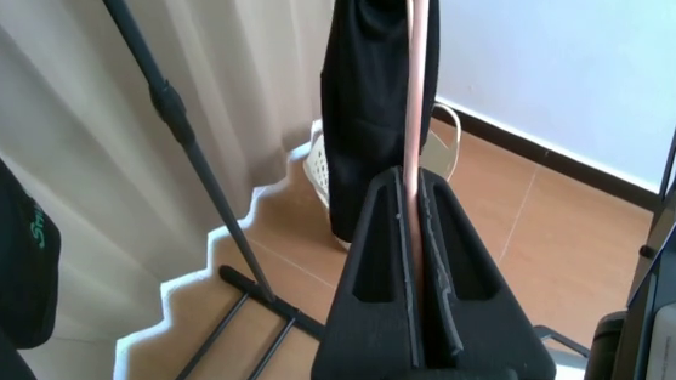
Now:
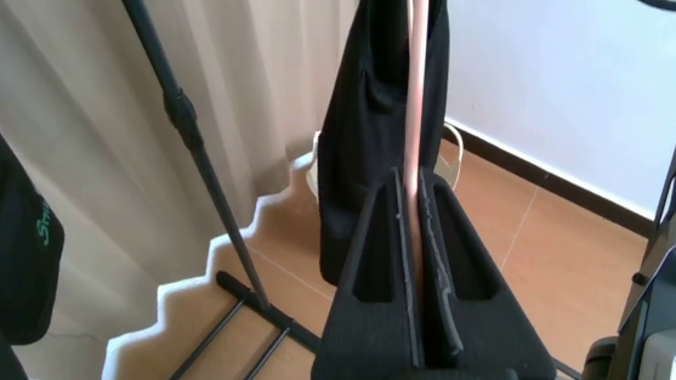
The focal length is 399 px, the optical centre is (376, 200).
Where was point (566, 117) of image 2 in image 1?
[564, 92]
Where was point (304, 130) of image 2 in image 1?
[300, 119]
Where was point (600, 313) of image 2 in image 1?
[607, 289]
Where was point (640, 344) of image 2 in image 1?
[650, 318]
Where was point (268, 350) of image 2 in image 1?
[276, 341]
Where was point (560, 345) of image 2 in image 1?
[567, 322]
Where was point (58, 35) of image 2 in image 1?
[37, 32]
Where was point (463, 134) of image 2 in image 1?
[460, 114]
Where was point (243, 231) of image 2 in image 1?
[241, 222]
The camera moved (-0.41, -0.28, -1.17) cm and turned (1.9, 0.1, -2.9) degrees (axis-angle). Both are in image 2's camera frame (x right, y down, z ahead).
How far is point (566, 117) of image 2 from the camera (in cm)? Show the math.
Same point in image 1: (564, 92)
Lens distortion: small
With the camera's turn undone = (564, 92) rotated by (-1.9, -0.1, 2.9) degrees = (567, 116)
Parallax in x = 567 − 566 = 1 px, too small to triangulate
Depth ≈ 132.1 cm
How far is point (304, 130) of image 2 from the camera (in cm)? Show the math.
Same point in image 1: (300, 119)
Lens distortion: small
With the camera's turn undone = (300, 119) rotated by (-1.9, -0.1, 2.9) degrees = (304, 129)
Parallax in y = 129 − 130 = -1 px, too small to triangulate
Depth ≈ 141.9 cm
